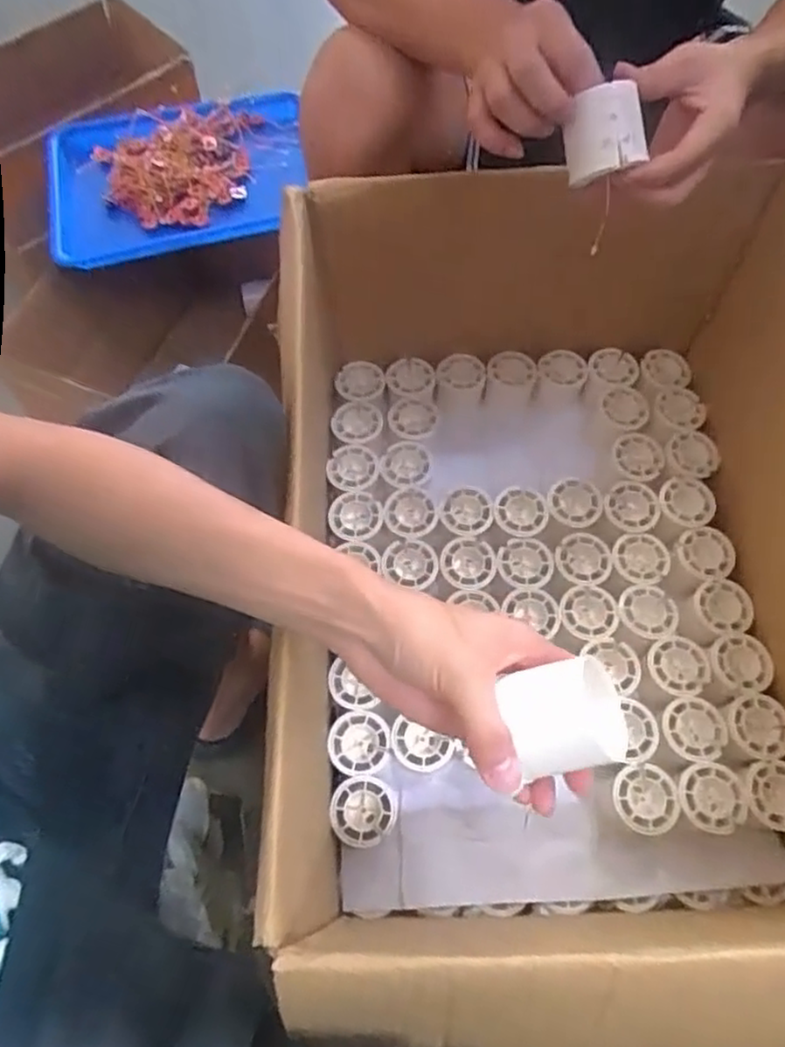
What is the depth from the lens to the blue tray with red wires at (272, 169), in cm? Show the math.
Edge pixels: (47, 200), (303, 162)
Real span parallel to the image plane ≈ 32.7 cm
Span in the image = √((303 − 47)² + (200 − 162)²) = 259 px
Focal length ≈ 700 px
Depth = focal length × real span ÷ span in the image = 700 × 32.7 ÷ 259 = 88.4 cm
